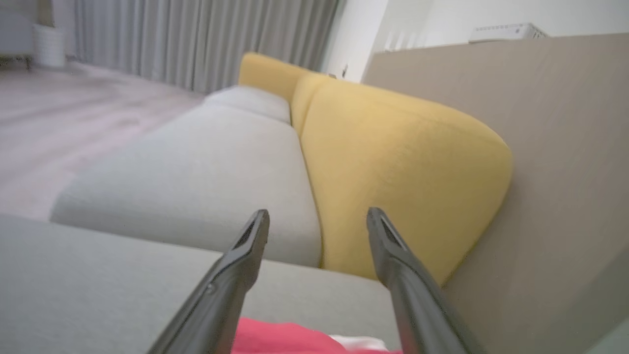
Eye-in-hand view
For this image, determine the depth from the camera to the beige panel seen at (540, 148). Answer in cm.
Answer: roughly 47.2 centimeters
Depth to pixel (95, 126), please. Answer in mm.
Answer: roughly 1452 millimeters
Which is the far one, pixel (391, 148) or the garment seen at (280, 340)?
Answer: pixel (391, 148)
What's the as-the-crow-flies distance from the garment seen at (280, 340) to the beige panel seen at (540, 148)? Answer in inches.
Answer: roughly 23.3 inches
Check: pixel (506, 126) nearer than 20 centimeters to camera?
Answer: no
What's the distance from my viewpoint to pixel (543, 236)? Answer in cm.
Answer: roughly 43.6 centimeters
